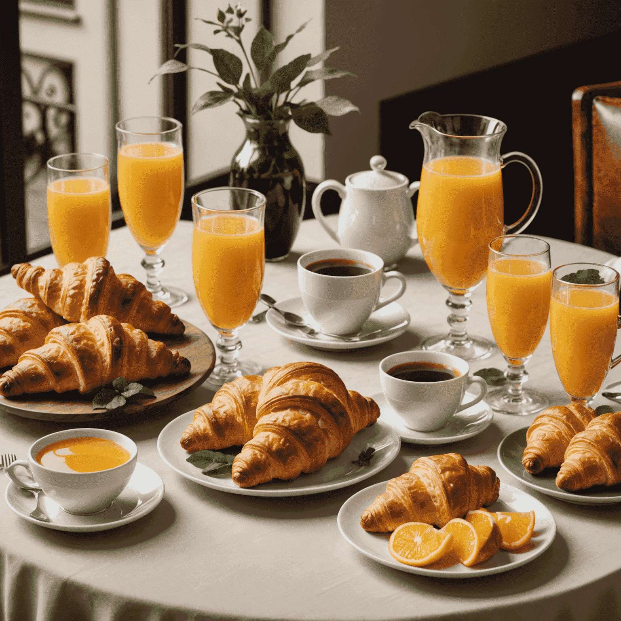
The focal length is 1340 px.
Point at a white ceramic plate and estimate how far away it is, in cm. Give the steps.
Position in the image: (298, 485)
Edges: (163, 459), (390, 461)
Size in pixels = √((390 - 163)² + (461 - 459)²) = 227 px
Actual size ≈ 21.0 cm
Depth = focal length × actual size / size in pixels = 1340 × 21.0 / 227 = 124.0 cm
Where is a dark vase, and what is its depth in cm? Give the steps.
Position in the image: (272, 180)
Edges: (258, 118), (288, 253)
Size in pixels = √((288 - 258)² + (253 - 118)²) = 138 px
Actual size ≈ 18.1 cm
Depth = focal length × actual size / size in pixels = 1340 × 18.1 / 138 = 175.8 cm
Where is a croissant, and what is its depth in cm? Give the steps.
Position in the image: (97, 295)
Edges: (10, 270), (184, 326)
Size in pixels = √((184 - 10)² + (326 - 270)²) = 183 px
Actual size ≈ 19.5 cm
Depth = focal length × actual size / size in pixels = 1340 × 19.5 / 183 = 142.8 cm
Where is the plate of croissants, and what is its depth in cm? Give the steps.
Position in the image: (284, 434)
Edges: (159, 440), (393, 431)
Size in pixels = √((393 - 159)² + (440 - 431)²) = 234 px
Actual size ≈ 21.6 cm
Depth = focal length × actual size / size in pixels = 1340 × 21.6 / 234 = 123.7 cm
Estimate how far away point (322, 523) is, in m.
1.182
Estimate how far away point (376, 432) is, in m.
1.295
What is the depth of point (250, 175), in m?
1.747
